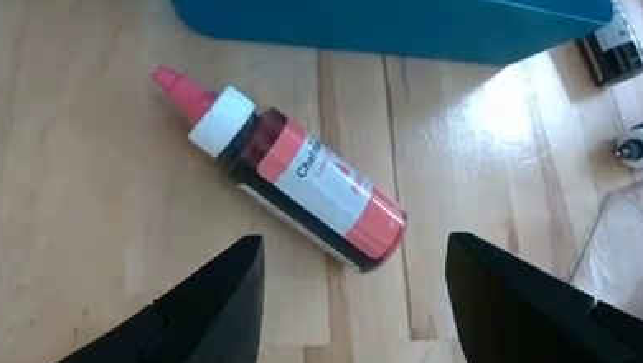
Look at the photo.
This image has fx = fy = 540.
<question>I need to know which of pixel x=9, y=249 and pixel x=462, y=332 is farther from the camera. Return JSON.</question>
<answer>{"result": "pixel x=9, y=249"}</answer>
<question>is pixel x=445, y=139 further away than 16 cm from cam
Return JSON.</question>
<answer>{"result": true}</answer>
<question>Identify the one closer to the camera: pixel x=332, y=114 or pixel x=75, y=174. Return JSON.</question>
<answer>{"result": "pixel x=75, y=174"}</answer>
<question>Out of pixel x=426, y=299 and pixel x=556, y=319, which is closer in? Return JSON.</question>
<answer>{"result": "pixel x=556, y=319"}</answer>
<question>How far apart, point to point, are pixel x=462, y=332 and pixel x=75, y=174, in centimetres? Return JSON.</question>
<answer>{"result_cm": 15.5}</answer>
<question>Distance, pixel x=332, y=114 to pixel x=556, y=319, in centimetres? Return JSON.</question>
<answer>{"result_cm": 20.7}</answer>
